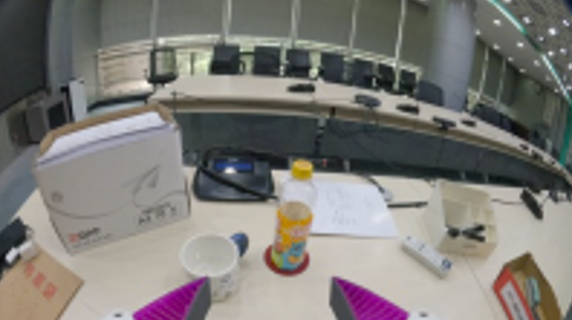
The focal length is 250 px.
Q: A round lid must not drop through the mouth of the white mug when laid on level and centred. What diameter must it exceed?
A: 8.6 centimeters
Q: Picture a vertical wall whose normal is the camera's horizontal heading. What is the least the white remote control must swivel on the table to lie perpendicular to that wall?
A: 43°
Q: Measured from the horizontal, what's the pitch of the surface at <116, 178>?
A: 90°
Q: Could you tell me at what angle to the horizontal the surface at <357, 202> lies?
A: 2°
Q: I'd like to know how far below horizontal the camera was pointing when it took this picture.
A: 27°
